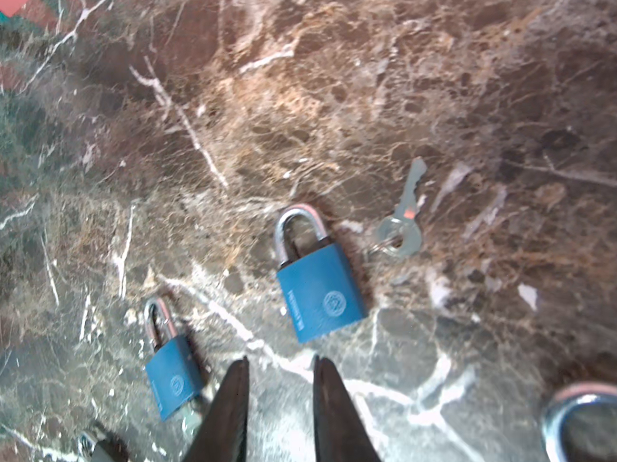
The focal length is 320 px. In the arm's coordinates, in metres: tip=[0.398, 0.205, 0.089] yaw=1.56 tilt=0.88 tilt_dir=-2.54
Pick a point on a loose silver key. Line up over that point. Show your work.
Loose silver key: at (403, 218)
Going straight down, the gripper lands at: (359, 335)
Gap right in the picture ≈ 0.024 m
Gap up in the picture ≈ 0.049 m
Picture right, in the arm's axes = (cos(yaw), sin(yaw)) = (cos(1.56), sin(1.56)) = (0.011, 1.000)
Picture up, in the arm's axes = (-sin(yaw), cos(yaw)) = (-1.000, 0.011)
Move = gap right * picture right + gap up * picture up = 0.024 * (0.011, 1.000) + 0.049 * (-1.000, 0.011) = (-0.049, 0.025) m
New position = tip + move = (0.398, 0.205) + (-0.049, 0.025) = (0.349, 0.230) m
Distance to move = sqrt((-0.049)^2 + 0.025^2) = 0.055 m
Lined up to begin with (within 0.02 m)? 0.055 >= 0.02, so no
